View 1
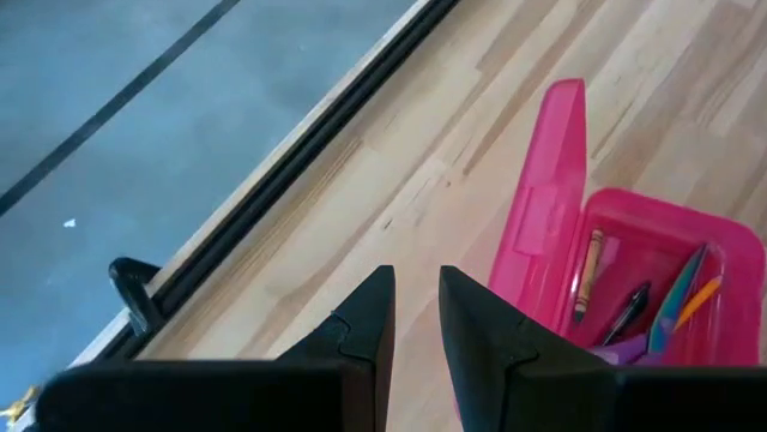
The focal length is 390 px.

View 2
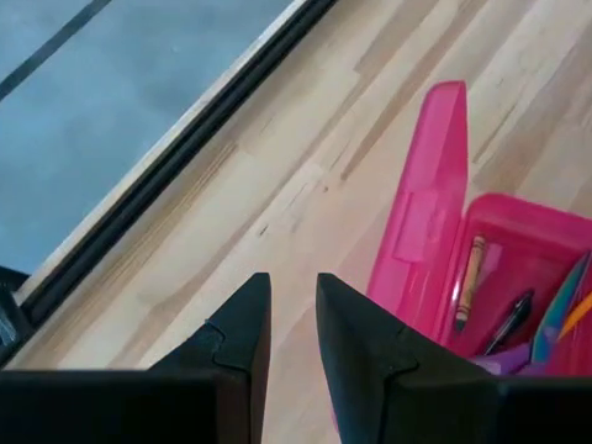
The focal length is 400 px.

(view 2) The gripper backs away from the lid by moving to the left.
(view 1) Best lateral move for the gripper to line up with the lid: right.
